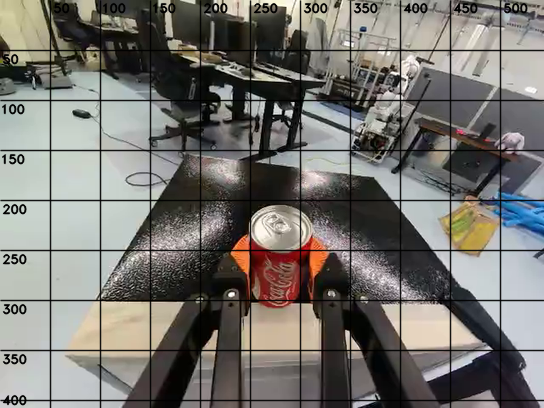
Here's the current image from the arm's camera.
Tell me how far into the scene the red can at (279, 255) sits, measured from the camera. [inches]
5.0
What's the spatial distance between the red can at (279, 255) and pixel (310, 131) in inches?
137.4
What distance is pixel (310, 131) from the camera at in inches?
130.3
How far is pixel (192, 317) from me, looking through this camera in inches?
4.4
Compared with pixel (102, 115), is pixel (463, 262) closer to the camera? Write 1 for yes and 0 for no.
1
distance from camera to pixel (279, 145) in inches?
103.7
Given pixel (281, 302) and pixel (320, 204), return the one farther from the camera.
pixel (320, 204)
